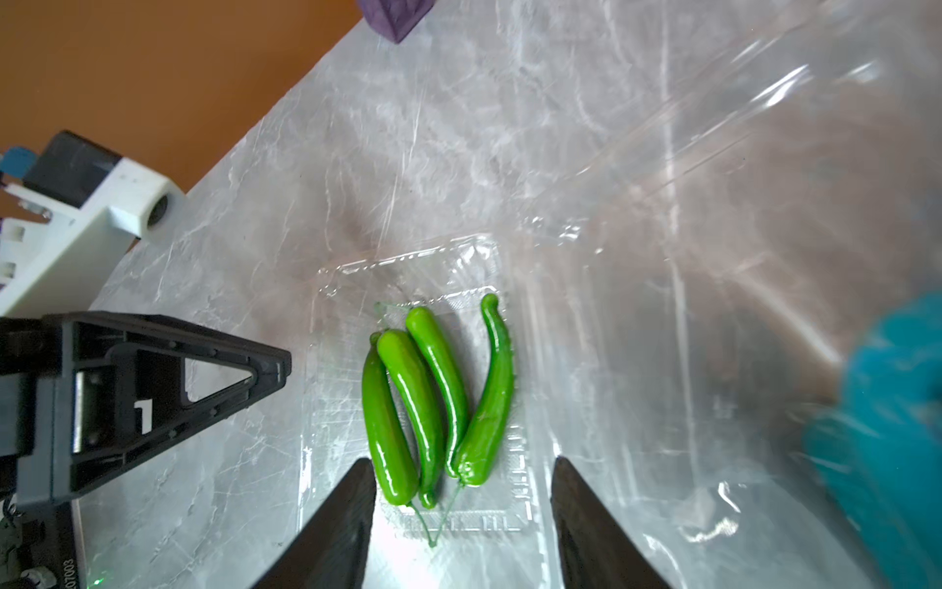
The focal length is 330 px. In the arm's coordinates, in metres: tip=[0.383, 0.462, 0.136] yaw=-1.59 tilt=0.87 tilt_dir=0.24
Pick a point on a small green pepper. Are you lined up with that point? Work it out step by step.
Small green pepper: at (476, 455)
Going straight down, the gripper lands at: (518, 450)
Gap right in the picture ≈ -0.021 m
Gap up in the picture ≈ -0.001 m
Picture right, in the arm's axes = (cos(yaw), sin(yaw)) = (cos(-1.59), sin(-1.59)) = (-0.019, -1.000)
Picture up, in the arm's axes = (-sin(yaw), cos(yaw)) = (1.000, -0.019)
Move = gap right · picture right + gap up · picture up = -0.021 · (-0.019, -1.000) + (-0.001) · (1.000, -0.019) = (-0.001, 0.021) m
Target = tip + move = (0.383, 0.462) + (-0.001, 0.021) = (0.382, 0.483) m
Distance to move = √((-0.001)² + 0.021²) = 0.021 m
Lined up (within 0.02 m)? 0.021 ≥ 0.02, so no
